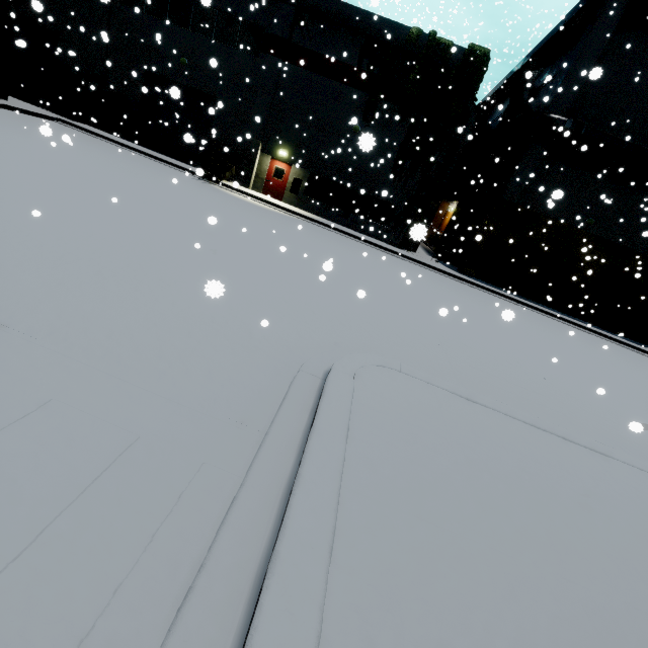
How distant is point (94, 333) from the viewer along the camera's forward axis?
374cm

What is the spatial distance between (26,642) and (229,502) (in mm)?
1194

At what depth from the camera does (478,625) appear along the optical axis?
6.90 ft

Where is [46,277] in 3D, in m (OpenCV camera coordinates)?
(-3.78, -0.63, 4.41)

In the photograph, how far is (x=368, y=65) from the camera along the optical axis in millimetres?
18500

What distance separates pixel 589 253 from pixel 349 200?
50.7 feet

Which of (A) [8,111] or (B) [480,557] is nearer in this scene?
(B) [480,557]

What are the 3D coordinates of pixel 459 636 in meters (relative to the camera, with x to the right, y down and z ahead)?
(0.84, 1.94, 2.02)

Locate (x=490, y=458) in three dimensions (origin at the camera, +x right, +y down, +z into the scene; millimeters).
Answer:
(1958, 1577, 3809)

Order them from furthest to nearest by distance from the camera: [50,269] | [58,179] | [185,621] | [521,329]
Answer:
[521,329]
[58,179]
[50,269]
[185,621]

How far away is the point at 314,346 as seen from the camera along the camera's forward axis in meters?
5.36

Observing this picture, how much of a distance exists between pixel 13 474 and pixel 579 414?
29.2 feet

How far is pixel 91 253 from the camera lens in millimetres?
5555

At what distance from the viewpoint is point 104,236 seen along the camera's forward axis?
254 inches

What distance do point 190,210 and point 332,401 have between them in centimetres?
1019

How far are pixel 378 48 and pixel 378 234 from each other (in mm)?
10098

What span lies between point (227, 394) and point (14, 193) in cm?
719

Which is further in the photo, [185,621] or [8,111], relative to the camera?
[8,111]

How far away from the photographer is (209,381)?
370 cm

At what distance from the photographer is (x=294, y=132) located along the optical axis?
20.3m

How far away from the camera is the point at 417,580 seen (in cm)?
223

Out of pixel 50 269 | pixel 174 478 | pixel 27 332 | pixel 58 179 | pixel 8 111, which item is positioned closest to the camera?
pixel 174 478
